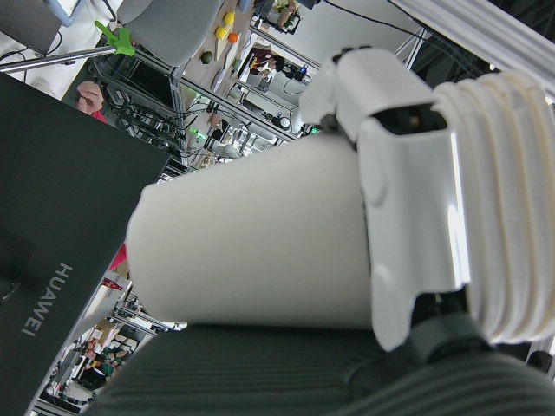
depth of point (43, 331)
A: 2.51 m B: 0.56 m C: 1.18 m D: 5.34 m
B
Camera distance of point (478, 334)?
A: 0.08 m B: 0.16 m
A
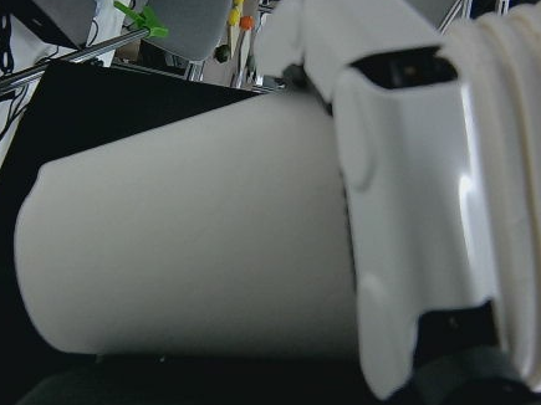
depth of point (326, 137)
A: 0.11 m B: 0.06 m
A
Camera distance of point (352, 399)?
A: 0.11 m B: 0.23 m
A
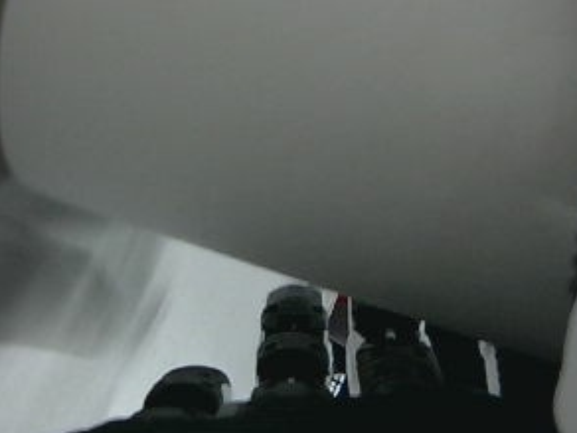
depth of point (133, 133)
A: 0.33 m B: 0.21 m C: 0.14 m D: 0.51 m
C
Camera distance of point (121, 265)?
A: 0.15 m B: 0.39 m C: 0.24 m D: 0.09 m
C
